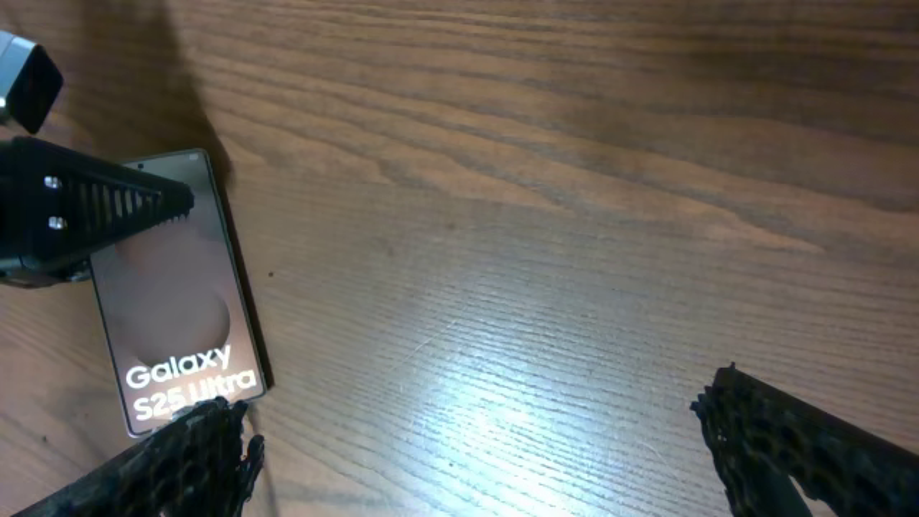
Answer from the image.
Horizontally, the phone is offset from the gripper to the left.
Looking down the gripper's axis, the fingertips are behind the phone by 0.173 m.
